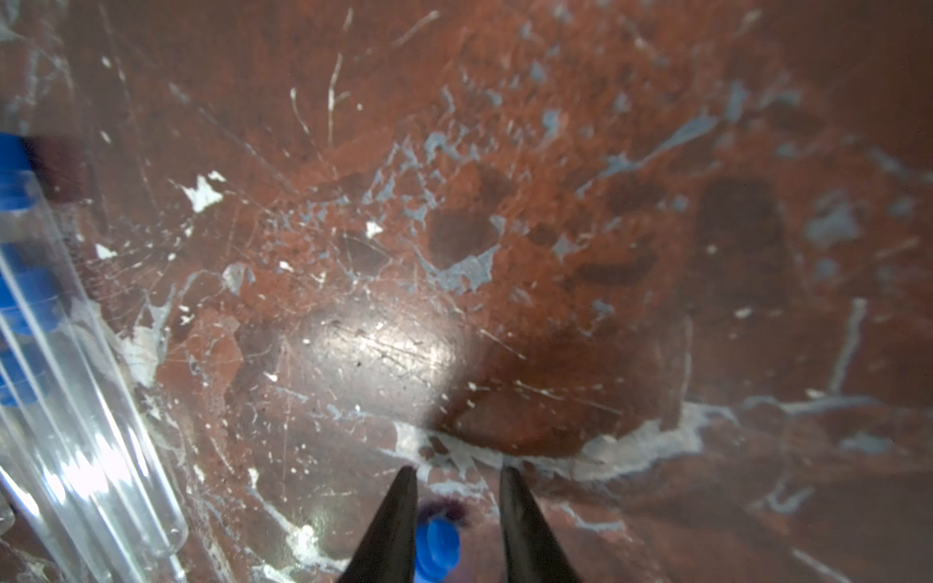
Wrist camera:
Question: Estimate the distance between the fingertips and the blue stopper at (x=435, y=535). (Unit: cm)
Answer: About 2.3 cm.

